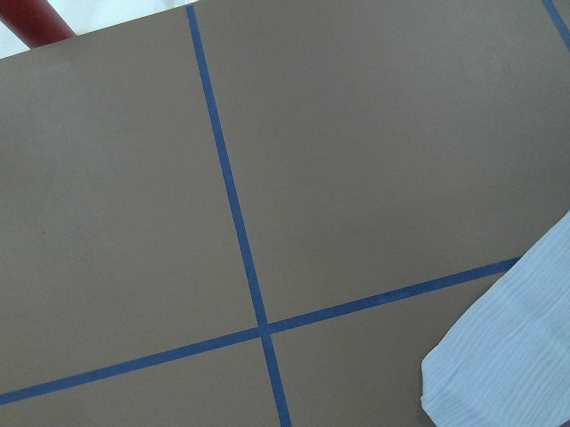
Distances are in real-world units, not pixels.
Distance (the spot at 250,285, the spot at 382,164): 0.186 m
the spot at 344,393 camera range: 0.384 m
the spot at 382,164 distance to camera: 0.436 m
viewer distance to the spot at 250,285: 0.416 m
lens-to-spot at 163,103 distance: 0.477 m
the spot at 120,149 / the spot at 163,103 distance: 0.072 m
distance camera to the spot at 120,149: 0.466 m
